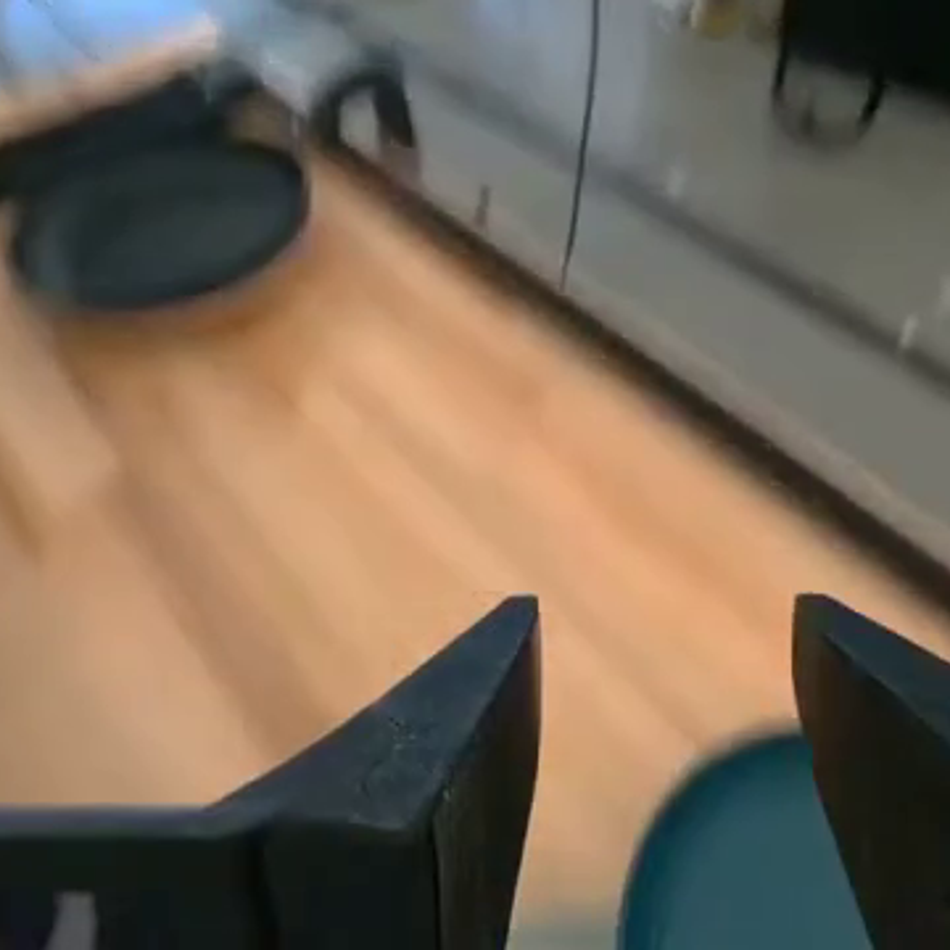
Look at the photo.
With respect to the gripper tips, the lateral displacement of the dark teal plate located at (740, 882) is 0.043 meters to the right.
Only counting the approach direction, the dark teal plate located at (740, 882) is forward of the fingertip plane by 0.150 meters.
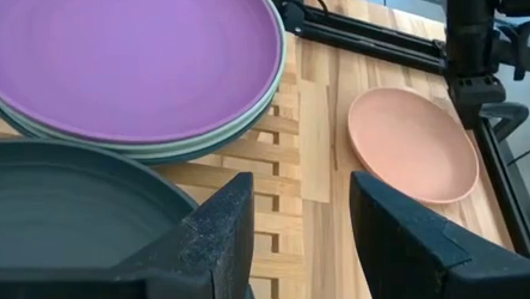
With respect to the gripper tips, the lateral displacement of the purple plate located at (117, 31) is 0.116 meters to the left.
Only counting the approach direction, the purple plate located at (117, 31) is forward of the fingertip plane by 0.174 meters.
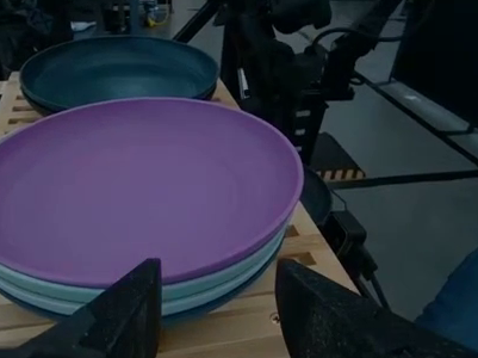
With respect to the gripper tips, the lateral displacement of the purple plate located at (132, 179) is 0.050 meters to the left.
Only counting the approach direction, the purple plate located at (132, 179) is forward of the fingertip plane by 0.164 meters.
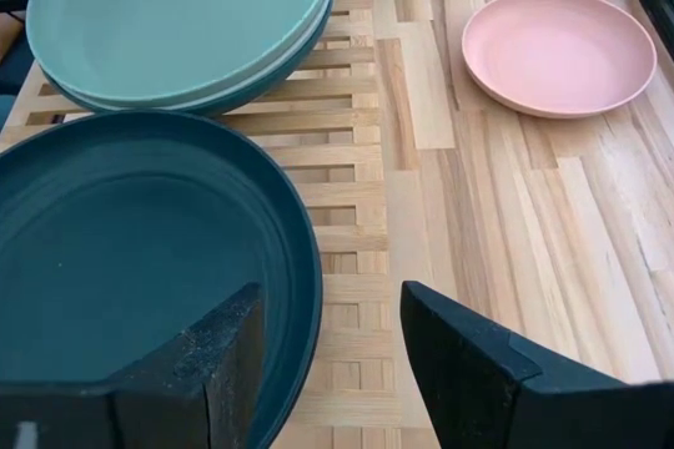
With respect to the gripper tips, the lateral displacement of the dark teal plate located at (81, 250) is 0.121 meters to the left.
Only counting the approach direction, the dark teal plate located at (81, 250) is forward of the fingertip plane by 0.090 meters.
